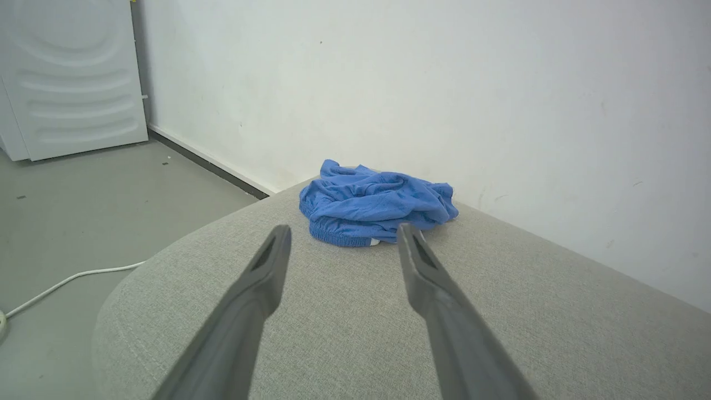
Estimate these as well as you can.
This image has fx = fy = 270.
As seen in the photo, which lies farther from the camera: the garment located at x=377, y=203 or the white appliance located at x=67, y=78?
The white appliance.
Tell me how far into the scene the spot at pixel x=238, y=351 sits, measured from the camera. (Unit: cm)
6.0 cm.
The spot at pixel x=181, y=302 vs the spot at pixel x=214, y=119: is the first one nearer the camera? Write 1 for yes and 0 for no.
1
